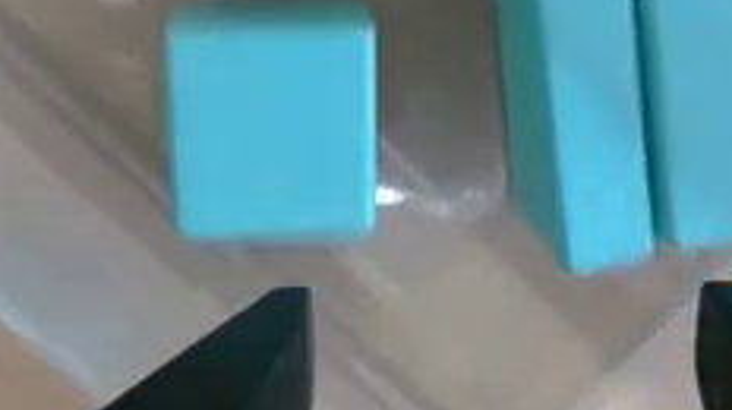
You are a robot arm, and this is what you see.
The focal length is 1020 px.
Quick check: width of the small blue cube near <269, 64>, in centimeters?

2.9 centimeters

